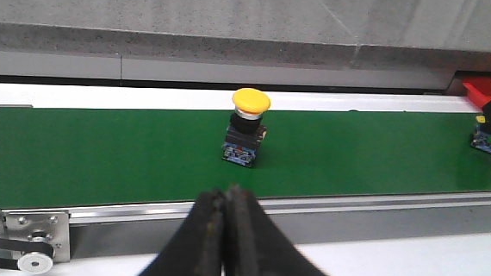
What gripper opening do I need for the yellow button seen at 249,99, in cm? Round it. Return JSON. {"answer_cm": 3}
